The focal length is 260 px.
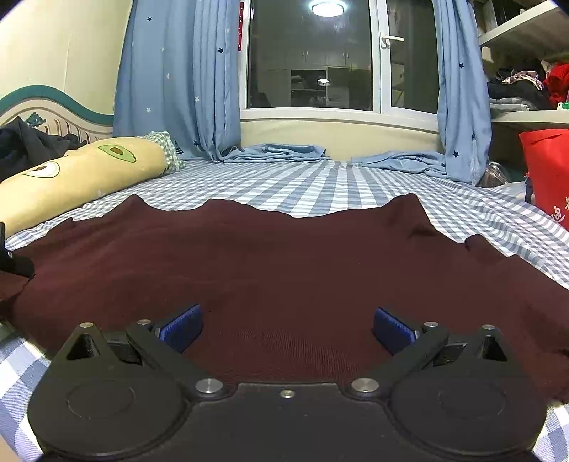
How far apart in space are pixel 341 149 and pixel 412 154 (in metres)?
0.39

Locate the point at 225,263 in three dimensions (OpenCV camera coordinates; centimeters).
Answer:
(-5.8, 1.7, 24.3)

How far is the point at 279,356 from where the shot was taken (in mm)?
140

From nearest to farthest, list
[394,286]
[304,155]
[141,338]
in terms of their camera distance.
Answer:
[141,338] → [394,286] → [304,155]

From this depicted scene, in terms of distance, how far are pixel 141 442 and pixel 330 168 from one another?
1099 mm

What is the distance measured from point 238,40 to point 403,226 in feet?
4.81

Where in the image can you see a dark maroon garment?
[284, 263]

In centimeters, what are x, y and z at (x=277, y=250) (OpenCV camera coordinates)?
(-1.1, 0.5, 27.2)

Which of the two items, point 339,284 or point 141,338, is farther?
point 339,284

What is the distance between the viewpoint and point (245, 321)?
171mm

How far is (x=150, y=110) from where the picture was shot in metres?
1.37

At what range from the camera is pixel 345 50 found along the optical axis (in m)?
1.26

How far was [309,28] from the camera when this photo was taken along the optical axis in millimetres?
1233

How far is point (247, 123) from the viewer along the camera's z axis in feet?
4.60

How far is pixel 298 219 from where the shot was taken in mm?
384

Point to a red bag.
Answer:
[548,174]

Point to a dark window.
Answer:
(309, 57)

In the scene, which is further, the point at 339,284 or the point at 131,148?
the point at 131,148

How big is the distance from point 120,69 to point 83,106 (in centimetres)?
39.6

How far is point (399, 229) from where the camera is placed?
335mm
